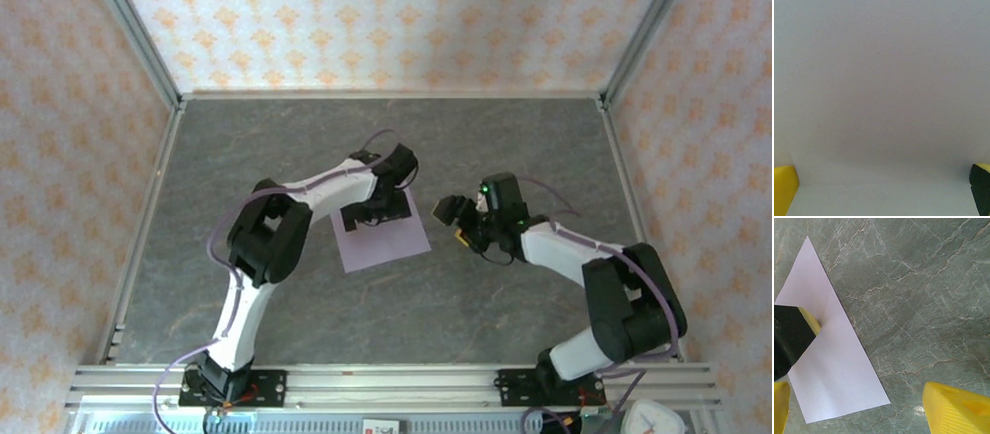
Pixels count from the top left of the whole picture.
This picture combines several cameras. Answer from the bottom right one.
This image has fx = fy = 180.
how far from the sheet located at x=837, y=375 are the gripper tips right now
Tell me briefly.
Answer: It's 110 mm.
